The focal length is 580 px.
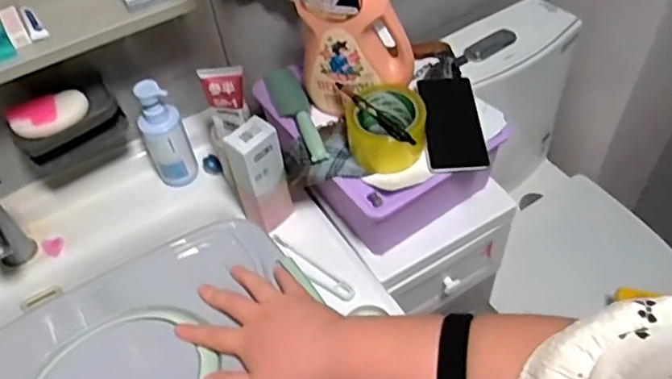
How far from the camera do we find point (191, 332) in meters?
0.510

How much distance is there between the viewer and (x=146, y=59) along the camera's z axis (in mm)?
890

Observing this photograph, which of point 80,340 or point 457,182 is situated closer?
point 80,340

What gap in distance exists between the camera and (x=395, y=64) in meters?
0.767

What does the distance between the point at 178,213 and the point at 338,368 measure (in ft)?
1.753

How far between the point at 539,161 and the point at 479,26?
37.8 centimetres

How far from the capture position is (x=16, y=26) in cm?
64.9

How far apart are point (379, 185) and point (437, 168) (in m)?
0.079

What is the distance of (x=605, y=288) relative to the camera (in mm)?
1321

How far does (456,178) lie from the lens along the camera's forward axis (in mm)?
789

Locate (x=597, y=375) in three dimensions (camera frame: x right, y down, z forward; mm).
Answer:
(154, 110, 345)

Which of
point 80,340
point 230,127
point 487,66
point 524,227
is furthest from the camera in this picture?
point 524,227

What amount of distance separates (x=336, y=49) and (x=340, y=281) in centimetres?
30.1

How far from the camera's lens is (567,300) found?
137.2 cm

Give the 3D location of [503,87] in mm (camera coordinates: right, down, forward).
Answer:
(331, -202, 1156)

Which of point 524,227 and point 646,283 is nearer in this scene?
point 646,283

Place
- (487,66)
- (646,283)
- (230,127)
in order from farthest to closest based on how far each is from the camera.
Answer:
(646,283) → (487,66) → (230,127)

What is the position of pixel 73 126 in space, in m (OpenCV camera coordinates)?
(-0.330, -0.080, 0.736)

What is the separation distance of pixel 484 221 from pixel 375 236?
0.202 meters

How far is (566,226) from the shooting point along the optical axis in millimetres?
1333

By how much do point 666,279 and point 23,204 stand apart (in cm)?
121.8

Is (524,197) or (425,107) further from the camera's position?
(524,197)

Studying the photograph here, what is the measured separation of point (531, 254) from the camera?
139.1 cm
